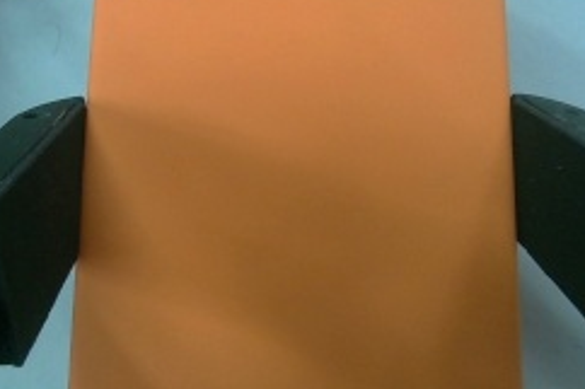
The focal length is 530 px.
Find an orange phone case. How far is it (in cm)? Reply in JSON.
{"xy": [298, 298], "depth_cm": 8.7}
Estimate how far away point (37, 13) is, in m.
0.250
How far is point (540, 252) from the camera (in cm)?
8.5
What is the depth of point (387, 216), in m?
0.088
